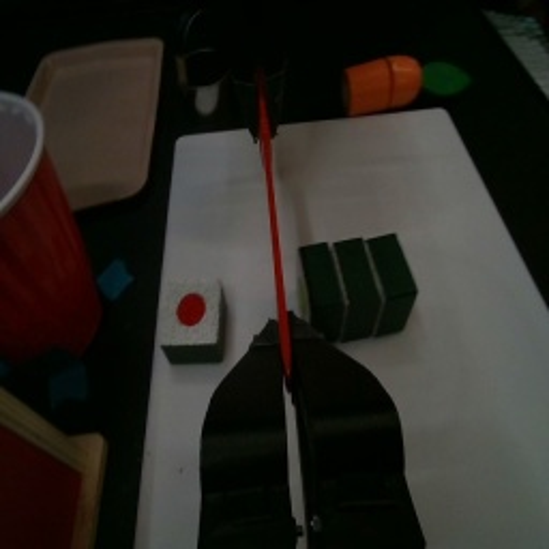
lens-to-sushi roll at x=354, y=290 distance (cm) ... 19
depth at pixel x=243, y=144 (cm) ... 31
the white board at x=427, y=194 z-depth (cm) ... 27
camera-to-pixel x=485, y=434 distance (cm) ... 18
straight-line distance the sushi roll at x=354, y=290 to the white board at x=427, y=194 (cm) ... 13
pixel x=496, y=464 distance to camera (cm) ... 18
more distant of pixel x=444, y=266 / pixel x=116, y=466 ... pixel x=444, y=266
